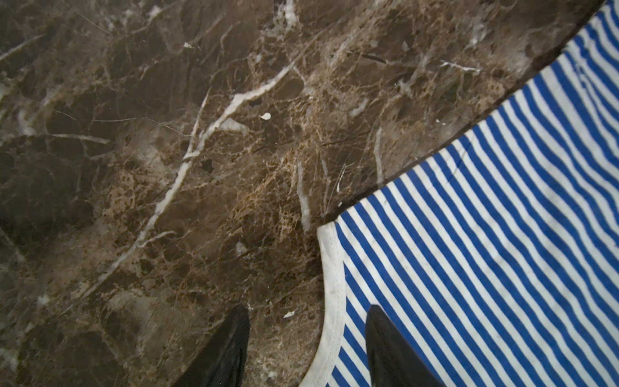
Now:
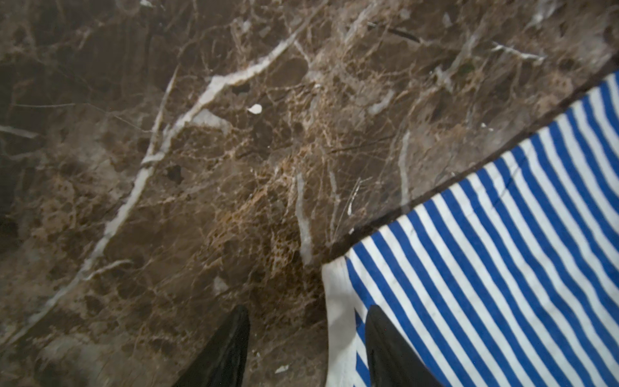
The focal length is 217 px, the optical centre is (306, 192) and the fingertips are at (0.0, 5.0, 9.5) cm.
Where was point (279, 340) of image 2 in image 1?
[286, 291]
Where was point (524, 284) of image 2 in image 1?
[477, 241]
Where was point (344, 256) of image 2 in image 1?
[334, 222]
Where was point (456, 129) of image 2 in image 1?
[416, 124]
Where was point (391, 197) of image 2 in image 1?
[369, 177]
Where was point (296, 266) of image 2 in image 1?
[299, 232]
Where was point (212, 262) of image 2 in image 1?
[235, 230]
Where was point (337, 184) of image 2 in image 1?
[327, 169]
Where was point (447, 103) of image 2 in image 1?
[408, 106]
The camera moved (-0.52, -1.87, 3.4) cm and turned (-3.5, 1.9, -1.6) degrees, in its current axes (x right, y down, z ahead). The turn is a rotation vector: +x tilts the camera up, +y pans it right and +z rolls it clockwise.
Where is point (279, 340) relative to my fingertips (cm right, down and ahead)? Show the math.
In image 1: (286, 291)
Lens distortion: small
Corrected for the turn = (286, 291) rotated by (3.5, -1.9, 1.6) degrees = (277, 275)
Shift in y = 275 - 340 = -65 px
Pixels from centre = 275 - 192 = 83 px
Depth = (focal length · move down - pixels from centre · move ahead) / shift = (217 · (-1.87) - 83 · 3.4) / (-65) = (-405.79 - 282.2) / (-65) = -687.99 / (-65) = 10.6 cm
Right of the camera ≈ -1.3 cm
Down from the camera ≈ 6.8 cm
From the fingertips = (right, down, depth) - fingertips = (-1.3, 6.8, 10.6) - (0.0, 5.0, 9.5) = (-1.3, 1.8, 1.1) cm
If I closed now, would that point be between the fingertips? no
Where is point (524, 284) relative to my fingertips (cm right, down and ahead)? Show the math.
In image 1: (477, 241)
Lens distortion: small
Corrected for the turn = (477, 241) rotated by (3.5, -1.9, 1.6) degrees = (462, 231)
Shift in x = 462 - 524 = -62 px
Pixels from centre = 462 - 306 = 156 px
Depth = (focal length · move right - pixels from centre · move ahead) / shift = (217 · (-0.52) - 156 · 3.4) / (-62) = (-112.84 - 530.4) / (-62) = -643.24 / (-62) = 10.4 cm
Right of the camera ≈ 10.5 cm
Down from the camera ≈ 4.1 cm
From the fingertips = (right, down, depth) - fingertips = (10.5, 4.1, 10.4) - (0.0, 5.0, 9.5) = (10.5, -0.9, 0.9) cm
If I closed now, would that point be between the fingertips? no
